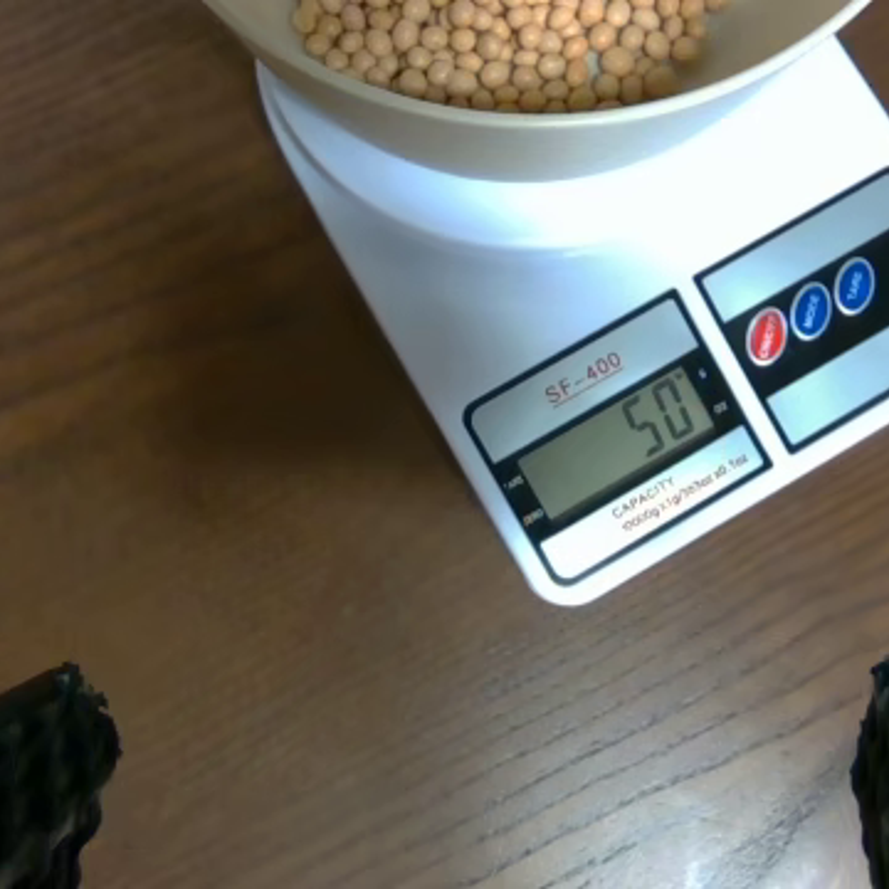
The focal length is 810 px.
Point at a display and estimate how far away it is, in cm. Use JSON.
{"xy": [650, 421], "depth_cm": 21.5}
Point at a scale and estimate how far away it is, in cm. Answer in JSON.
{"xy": [667, 322], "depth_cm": 21.5}
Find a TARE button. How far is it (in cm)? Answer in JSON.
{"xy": [855, 280], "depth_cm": 21.8}
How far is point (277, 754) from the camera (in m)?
0.223
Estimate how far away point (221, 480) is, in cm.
23.1
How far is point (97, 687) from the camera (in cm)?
22.4
